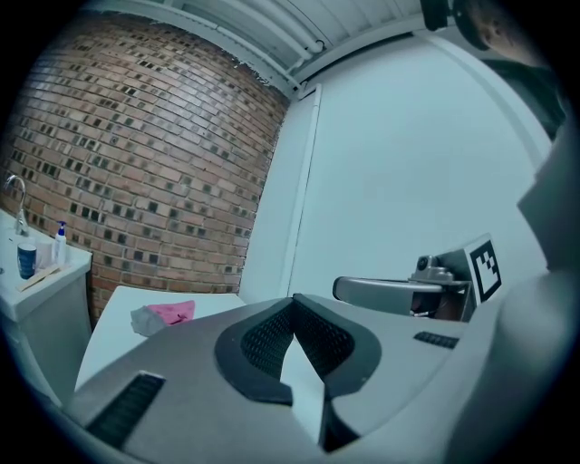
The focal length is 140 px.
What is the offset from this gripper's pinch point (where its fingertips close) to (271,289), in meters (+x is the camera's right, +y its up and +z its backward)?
(-0.100, -0.219, -0.504)

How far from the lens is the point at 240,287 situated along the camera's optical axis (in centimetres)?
80.4

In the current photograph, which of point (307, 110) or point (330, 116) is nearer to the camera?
point (330, 116)

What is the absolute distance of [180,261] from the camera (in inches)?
22.77

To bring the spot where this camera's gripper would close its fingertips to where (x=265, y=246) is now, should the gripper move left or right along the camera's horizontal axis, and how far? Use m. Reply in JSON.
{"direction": "left", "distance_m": 0.141}

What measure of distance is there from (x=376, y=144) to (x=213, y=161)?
81.1cm

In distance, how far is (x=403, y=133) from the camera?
1.171 ft

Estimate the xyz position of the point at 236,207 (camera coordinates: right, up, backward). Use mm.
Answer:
(-331, 146, -789)

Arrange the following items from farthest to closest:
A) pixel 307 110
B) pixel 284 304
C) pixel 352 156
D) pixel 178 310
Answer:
pixel 307 110, pixel 352 156, pixel 178 310, pixel 284 304

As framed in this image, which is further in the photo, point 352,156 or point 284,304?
point 352,156

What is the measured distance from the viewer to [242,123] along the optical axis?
753 mm

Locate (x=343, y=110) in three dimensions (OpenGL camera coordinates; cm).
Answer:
(28.9, 67.8, -58.2)

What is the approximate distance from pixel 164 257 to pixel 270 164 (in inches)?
34.71

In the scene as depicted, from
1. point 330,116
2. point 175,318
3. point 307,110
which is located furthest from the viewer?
point 307,110

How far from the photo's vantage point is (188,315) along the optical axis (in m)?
0.358

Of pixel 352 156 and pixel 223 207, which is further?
pixel 223 207

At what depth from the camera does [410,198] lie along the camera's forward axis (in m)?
0.328

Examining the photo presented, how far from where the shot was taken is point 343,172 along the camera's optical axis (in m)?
0.506

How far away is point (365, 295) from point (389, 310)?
0.95 inches

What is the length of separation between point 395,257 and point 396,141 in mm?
420

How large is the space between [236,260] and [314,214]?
1.820ft

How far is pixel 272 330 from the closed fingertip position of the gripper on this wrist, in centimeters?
4.1

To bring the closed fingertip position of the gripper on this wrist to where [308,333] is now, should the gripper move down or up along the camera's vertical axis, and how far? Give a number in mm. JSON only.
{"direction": "down", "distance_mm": 17}

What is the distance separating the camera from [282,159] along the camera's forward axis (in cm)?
83.6

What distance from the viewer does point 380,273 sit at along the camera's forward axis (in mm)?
345

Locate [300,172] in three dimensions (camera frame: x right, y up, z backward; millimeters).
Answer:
(46, 289, -632)

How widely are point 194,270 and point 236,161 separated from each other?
683mm
